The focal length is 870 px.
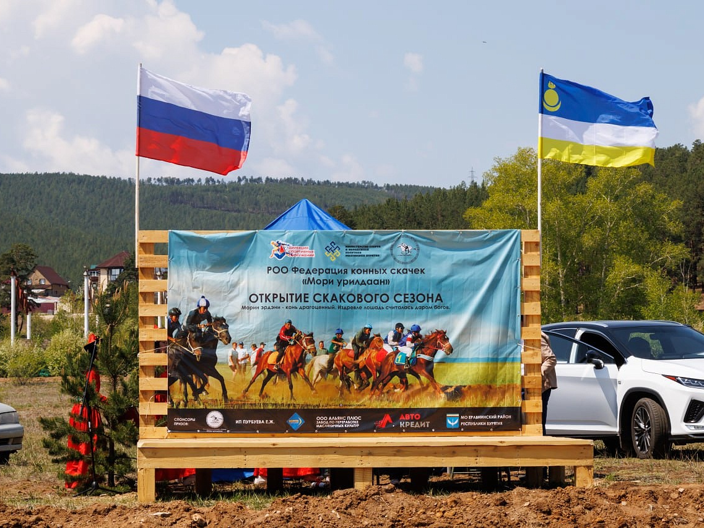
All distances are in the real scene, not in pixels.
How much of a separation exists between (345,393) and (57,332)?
46229 millimetres

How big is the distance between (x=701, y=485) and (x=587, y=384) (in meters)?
3.82

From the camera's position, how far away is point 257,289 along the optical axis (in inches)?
318

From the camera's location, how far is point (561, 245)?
178 feet

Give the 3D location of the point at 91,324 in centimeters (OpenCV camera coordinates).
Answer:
(-284, 66, 953)

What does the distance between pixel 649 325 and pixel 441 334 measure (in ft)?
15.1

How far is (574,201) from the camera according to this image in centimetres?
5431

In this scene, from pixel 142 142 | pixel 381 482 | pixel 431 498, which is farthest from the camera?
pixel 142 142

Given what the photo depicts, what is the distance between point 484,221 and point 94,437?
47.4 metres

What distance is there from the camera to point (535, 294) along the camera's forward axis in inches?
324

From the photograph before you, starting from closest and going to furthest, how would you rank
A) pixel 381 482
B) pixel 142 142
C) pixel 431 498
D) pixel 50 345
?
pixel 431 498 → pixel 381 482 → pixel 142 142 → pixel 50 345

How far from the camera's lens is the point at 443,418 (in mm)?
8119

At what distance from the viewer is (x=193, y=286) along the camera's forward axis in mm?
8104

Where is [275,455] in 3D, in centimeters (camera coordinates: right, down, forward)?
(-68, 170, 772)

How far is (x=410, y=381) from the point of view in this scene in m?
8.12

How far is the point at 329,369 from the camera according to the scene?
809 cm

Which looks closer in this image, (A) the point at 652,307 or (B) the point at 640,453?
(B) the point at 640,453

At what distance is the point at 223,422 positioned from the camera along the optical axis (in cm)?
808

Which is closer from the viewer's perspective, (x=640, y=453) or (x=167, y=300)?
(x=167, y=300)

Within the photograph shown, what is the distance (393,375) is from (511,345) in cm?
115

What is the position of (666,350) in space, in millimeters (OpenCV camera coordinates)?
(4018, 1108, 11114)

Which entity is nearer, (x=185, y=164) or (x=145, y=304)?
(x=145, y=304)

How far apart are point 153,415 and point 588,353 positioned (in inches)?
232
